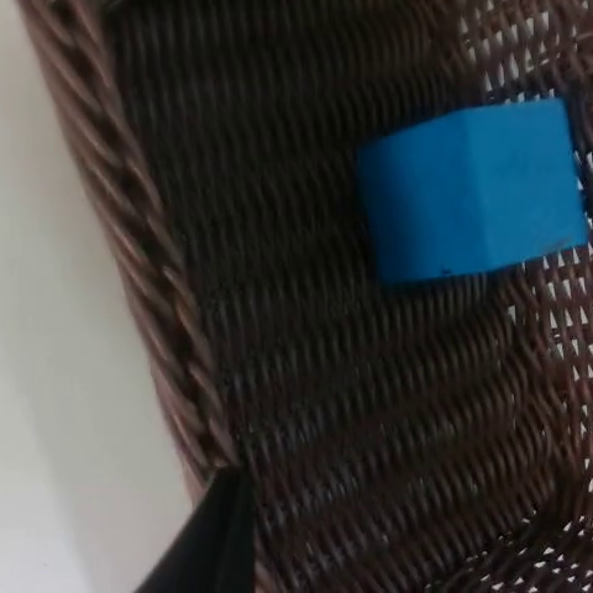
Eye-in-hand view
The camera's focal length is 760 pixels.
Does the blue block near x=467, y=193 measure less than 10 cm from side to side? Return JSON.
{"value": true}
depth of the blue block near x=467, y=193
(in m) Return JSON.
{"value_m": 0.229}
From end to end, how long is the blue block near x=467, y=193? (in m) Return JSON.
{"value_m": 0.079}
